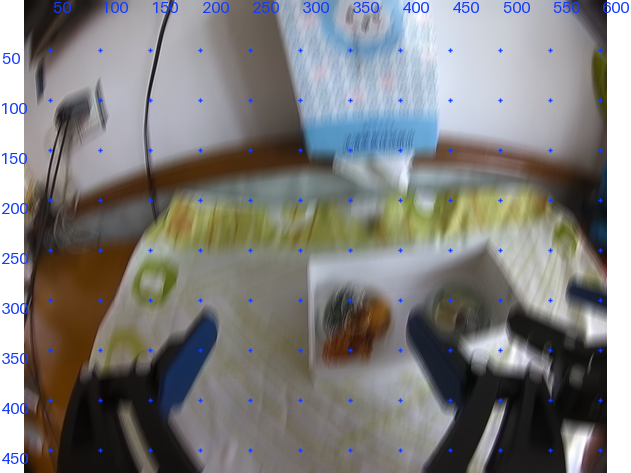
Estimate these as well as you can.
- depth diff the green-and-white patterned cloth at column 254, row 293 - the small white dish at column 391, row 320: 0.042 meters
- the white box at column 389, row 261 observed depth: 0.202 meters
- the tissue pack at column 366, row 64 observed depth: 0.174 meters
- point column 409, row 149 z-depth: 0.231 meters
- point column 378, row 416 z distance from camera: 0.128 meters
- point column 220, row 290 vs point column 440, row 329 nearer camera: point column 440, row 329
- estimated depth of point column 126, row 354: 0.150 meters
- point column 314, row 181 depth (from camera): 0.328 meters
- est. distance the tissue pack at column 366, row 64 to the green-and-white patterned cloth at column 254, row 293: 0.249 meters
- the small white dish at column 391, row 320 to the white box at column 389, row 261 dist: 0.052 meters
